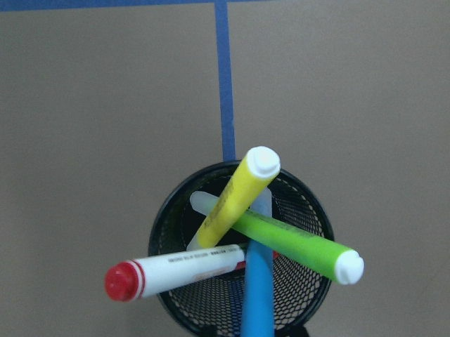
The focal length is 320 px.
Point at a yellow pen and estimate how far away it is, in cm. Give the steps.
Location: (235, 200)
Edge pixels: (224, 190), (249, 207)
Span in the image = √((249 − 224)² + (207 − 190)²) = 30 px
Physical span ≈ 1.5 cm
Distance = focal length × physical span / span in the image = 320 × 1.5 / 30 = 16.0 cm
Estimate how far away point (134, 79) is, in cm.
25.2
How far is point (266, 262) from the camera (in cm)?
17.0
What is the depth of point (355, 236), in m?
0.25
